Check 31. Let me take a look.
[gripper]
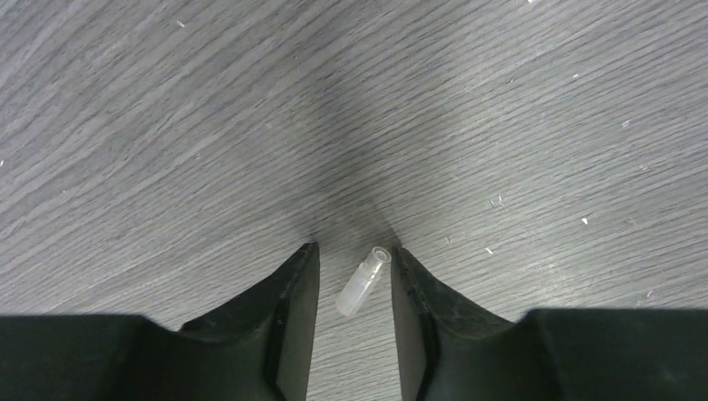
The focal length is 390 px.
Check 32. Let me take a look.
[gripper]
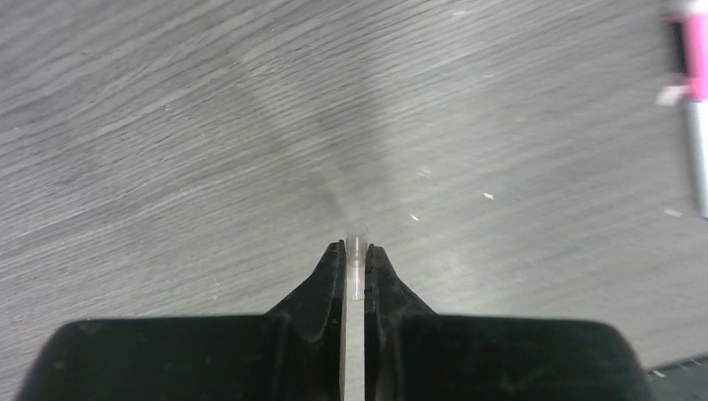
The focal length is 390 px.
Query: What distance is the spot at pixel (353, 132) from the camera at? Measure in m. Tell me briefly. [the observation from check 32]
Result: I'd estimate 0.156 m.
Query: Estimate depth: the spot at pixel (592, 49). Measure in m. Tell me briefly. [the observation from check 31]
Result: It's roughly 0.106 m from the lens.
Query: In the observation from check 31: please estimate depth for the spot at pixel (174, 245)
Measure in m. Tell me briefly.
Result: The depth is 0.157 m.
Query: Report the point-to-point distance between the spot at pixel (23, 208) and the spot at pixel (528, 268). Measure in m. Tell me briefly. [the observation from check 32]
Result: Around 0.235 m, point to point.
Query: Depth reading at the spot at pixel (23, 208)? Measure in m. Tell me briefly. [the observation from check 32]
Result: Roughly 0.166 m from the viewpoint.
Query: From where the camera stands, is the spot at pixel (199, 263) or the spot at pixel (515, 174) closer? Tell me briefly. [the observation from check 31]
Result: The closer one is the spot at pixel (515, 174).
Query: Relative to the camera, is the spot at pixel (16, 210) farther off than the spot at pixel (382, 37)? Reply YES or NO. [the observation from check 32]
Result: YES.
